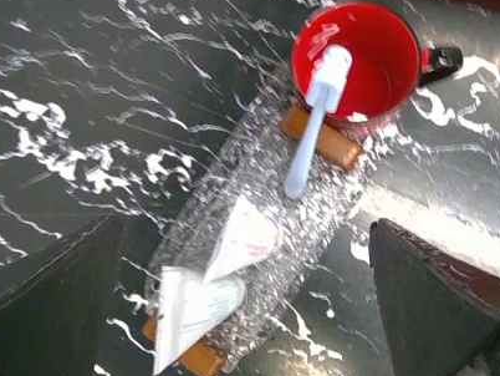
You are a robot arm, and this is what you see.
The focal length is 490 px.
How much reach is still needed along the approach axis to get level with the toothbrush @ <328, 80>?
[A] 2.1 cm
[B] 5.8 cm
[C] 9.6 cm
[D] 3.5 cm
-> C
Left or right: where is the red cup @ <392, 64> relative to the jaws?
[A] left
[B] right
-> B
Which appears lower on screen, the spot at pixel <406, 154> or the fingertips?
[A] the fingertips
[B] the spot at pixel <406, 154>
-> A
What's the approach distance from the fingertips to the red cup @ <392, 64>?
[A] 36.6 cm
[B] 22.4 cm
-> B
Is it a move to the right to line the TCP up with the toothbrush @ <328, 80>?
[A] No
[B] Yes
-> B
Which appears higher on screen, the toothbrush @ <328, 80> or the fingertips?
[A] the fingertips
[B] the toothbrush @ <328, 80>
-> B
